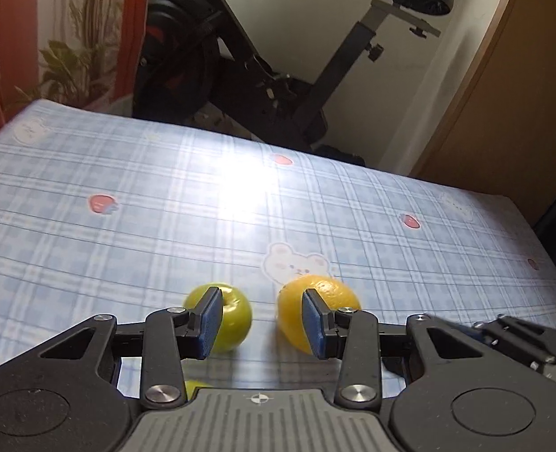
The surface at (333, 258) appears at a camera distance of 0.32 metres.
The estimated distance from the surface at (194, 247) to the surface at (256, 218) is 0.07 metres.
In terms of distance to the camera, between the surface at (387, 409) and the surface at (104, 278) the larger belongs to the surface at (104, 278).
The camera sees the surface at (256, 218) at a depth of 0.32 metres.
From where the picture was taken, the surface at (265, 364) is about 0.22 metres away.
